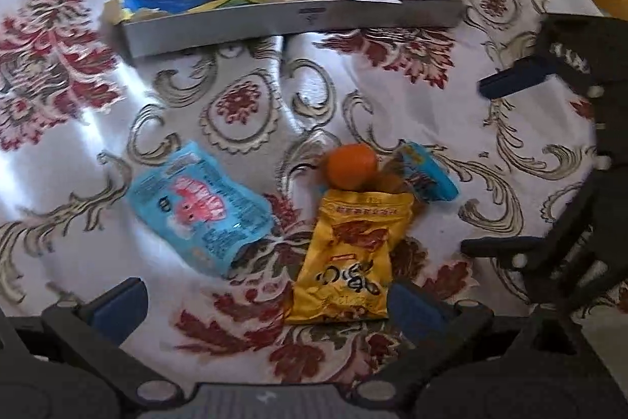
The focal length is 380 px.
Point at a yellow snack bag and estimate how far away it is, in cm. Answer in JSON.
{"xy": [344, 278], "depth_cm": 20.1}
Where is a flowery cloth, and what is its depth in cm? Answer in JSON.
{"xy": [10, 132], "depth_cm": 23.4}
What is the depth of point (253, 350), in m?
0.149
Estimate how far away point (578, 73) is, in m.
0.140
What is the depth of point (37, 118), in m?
0.251
